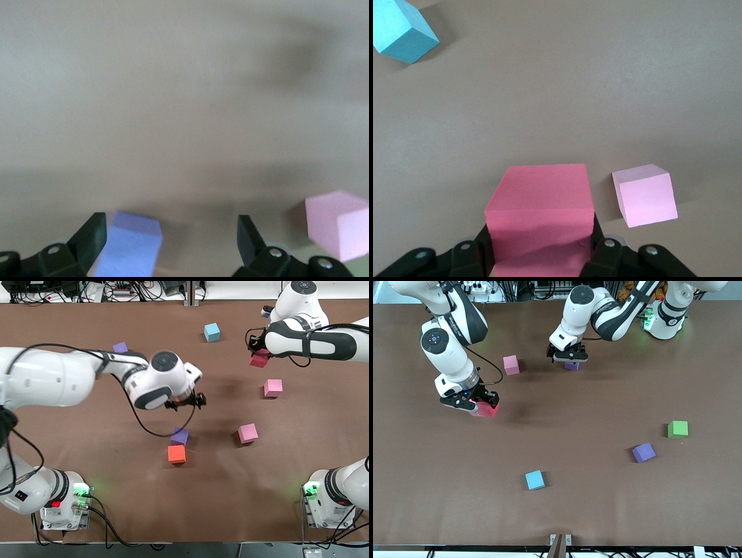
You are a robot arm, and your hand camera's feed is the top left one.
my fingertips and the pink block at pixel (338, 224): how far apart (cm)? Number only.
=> 22.7
